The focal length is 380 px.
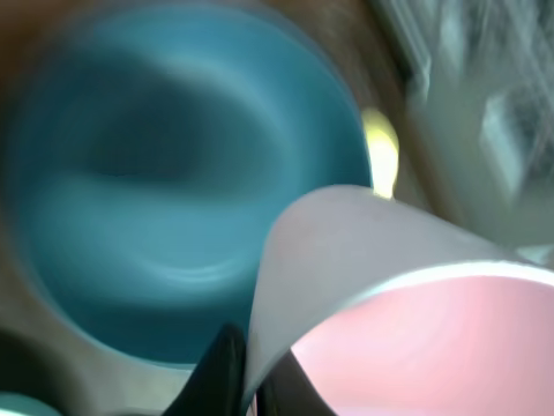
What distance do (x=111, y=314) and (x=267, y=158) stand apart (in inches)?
5.64

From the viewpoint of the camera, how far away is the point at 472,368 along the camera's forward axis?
0.118 m

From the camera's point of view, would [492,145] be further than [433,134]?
No

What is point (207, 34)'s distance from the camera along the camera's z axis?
22.2 centimetres

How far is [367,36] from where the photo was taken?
317mm

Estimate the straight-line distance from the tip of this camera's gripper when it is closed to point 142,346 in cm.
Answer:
12.6

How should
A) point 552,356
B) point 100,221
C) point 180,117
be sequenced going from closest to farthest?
point 552,356, point 100,221, point 180,117

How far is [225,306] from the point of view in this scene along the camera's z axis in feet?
0.809

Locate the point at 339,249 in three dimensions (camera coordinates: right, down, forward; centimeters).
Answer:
(1.5, 1.0, 9.4)

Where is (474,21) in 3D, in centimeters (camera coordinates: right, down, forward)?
(12.5, -11.8, 24.8)

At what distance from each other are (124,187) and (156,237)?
0.037 m

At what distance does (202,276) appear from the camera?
0.244 m

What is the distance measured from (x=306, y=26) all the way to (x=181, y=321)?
0.238 meters

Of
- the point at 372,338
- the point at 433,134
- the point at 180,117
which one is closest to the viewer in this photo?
the point at 372,338

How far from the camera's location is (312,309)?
7.5cm

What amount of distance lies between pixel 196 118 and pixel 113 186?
0.072 metres

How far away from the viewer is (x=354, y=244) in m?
0.093

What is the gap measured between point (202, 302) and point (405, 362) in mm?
147

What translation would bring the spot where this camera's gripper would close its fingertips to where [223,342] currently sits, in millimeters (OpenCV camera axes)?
(-2, -6, -17)

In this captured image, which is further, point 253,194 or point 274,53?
point 253,194

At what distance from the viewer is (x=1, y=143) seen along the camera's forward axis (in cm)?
20.7

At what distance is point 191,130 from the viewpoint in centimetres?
25.1

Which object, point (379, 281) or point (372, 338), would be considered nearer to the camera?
point (379, 281)

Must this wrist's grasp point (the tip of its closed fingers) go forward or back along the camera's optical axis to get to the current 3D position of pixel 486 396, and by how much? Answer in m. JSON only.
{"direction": "forward", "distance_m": 0.020}

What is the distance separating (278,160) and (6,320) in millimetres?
196

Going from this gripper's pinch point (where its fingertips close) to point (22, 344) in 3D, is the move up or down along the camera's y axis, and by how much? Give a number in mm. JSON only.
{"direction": "down", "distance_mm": 44}

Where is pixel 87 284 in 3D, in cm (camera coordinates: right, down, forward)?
(-10.5, 4.3, 19.9)
